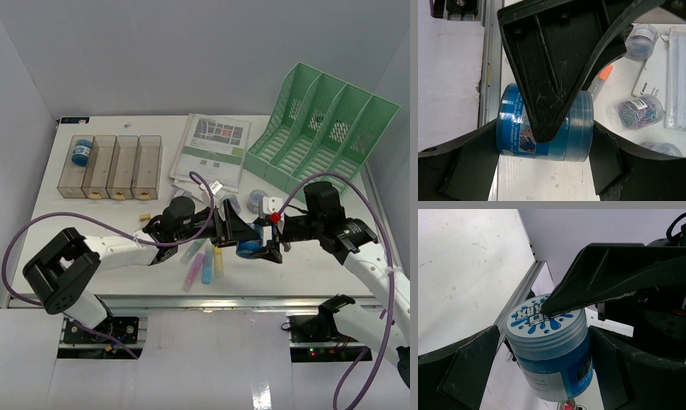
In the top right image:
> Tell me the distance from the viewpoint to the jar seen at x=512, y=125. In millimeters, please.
115 millimeters.
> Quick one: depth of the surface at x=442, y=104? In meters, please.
0.321 meters.
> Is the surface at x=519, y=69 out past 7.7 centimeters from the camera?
Yep.
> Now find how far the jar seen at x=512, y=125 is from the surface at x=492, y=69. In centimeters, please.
28.2 centimeters.
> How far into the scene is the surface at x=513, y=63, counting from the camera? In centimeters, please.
9.9 centimeters.
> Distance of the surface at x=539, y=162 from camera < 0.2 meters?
Nope.
